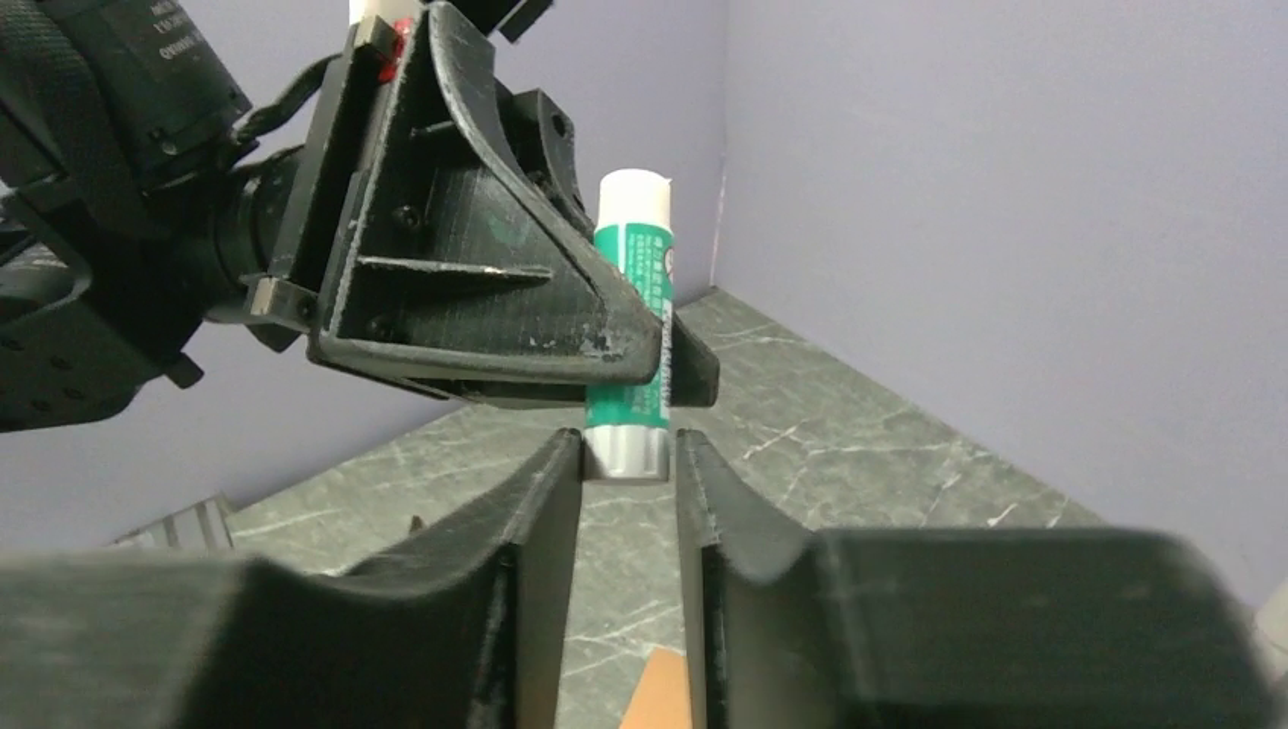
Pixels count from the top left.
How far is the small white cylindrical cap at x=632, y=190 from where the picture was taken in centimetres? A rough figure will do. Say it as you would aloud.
Sixteen centimetres.
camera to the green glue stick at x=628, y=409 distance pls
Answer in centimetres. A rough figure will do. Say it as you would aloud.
Fourteen centimetres.
